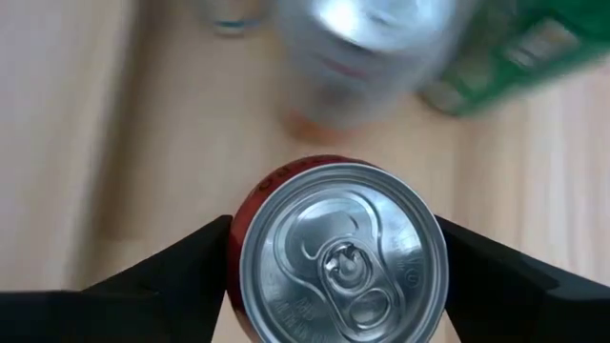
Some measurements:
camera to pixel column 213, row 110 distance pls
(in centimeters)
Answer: Approx. 20.9 centimeters.
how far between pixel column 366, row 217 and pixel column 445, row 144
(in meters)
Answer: Approx. 0.170 meters.
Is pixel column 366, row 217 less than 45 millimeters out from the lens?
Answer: No.
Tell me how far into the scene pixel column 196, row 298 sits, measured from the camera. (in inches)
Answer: Approx. 3.0 inches.
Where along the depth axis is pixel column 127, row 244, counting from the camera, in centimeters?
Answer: Approx. 19.4 centimeters.
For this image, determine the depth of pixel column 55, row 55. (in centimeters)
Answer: Approx. 16.2 centimeters.
